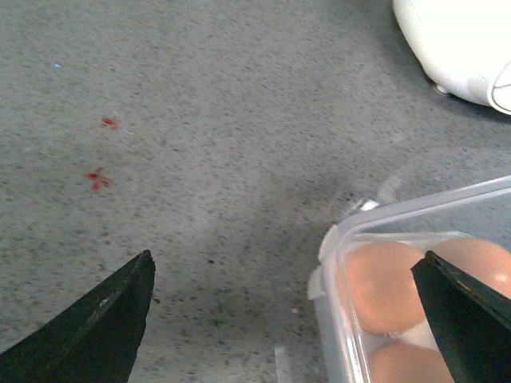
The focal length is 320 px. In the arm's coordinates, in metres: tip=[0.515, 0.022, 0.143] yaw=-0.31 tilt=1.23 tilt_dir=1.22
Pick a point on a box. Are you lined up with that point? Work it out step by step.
Box: at (473, 211)
Going straight down, the gripper lands at: (252, 339)
Gap right in the picture ≈ 0.167 m
Gap up in the picture ≈ 0.097 m
Picture right, in the arm's axes = (cos(yaw), sin(yaw)) = (cos(-0.31), sin(-0.31)) = (0.952, -0.305)
Picture up, in the arm's axes = (-sin(yaw), cos(yaw)) = (0.305, 0.952)
Move = gap right × picture right + gap up × picture up = 0.167 × (0.952, -0.305) + 0.097 × (0.305, 0.952) = (0.189, 0.041) m
Target = tip + move = (0.515, 0.022) + (0.189, 0.041) = (0.704, 0.063) m
Distance to move = √(0.189² + 0.041²) = 0.193 m
Lined up (within 0.02 m)? 0.193 ≥ 0.02, so no
